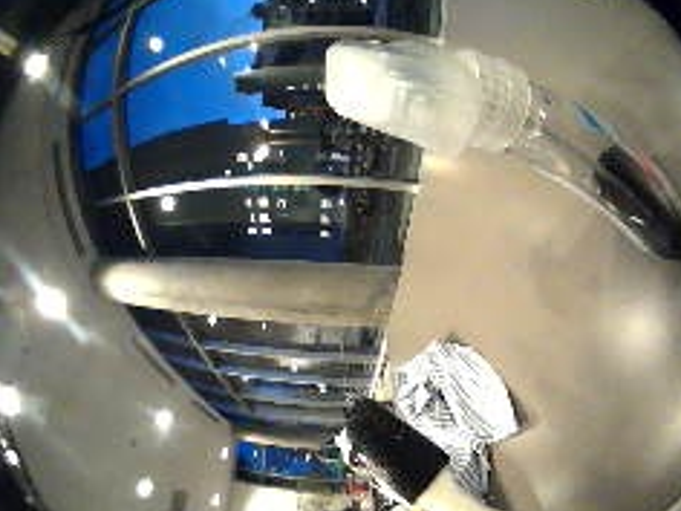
Question: From the viewpoint of this shot, is the spot at pixel [549, 212] under 0.1 metres away? (Y/N)
Answer: N

Question: From the viewpoint of this shot, is the spot at pixel [266, 261] under 3 metres away? (Y/N)
Answer: Y

Question: From the viewpoint of this shot, is the spot at pixel [275, 301] under 3 metres away? (Y/N)
Answer: Y

Question: From the viewpoint of this shot, is the spot at pixel [255, 310] under 0.93 metres away? (Y/N)
Answer: N

